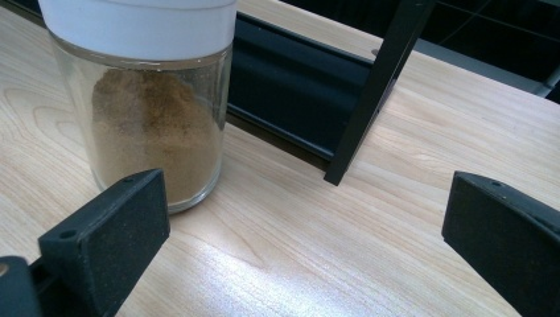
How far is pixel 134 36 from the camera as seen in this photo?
0.174 feet

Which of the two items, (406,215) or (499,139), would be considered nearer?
(406,215)

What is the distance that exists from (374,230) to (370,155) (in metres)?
0.051

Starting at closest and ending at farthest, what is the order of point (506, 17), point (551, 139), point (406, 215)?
point (406, 215) → point (551, 139) → point (506, 17)

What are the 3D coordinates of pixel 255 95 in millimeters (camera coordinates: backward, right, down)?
(-158, -13, -34)

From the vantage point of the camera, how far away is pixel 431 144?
0.177 metres

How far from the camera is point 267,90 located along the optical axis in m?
0.166

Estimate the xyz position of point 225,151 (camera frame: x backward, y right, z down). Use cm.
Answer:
(-13.1, -2.5, -0.3)

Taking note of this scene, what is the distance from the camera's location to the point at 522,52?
113.8 cm

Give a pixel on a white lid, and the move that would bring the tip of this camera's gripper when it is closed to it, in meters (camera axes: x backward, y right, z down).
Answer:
[139,23], offset (0.060, -0.034, -0.031)

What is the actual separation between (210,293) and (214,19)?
0.235 ft

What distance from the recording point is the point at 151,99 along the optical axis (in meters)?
0.064

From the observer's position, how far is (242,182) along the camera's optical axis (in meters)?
0.118

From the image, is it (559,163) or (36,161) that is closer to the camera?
(36,161)

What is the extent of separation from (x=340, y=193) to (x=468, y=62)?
4.593 ft

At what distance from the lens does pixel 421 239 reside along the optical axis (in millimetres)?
115

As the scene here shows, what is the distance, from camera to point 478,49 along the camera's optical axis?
47.27 inches

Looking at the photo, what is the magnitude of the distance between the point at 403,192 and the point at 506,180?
0.078m
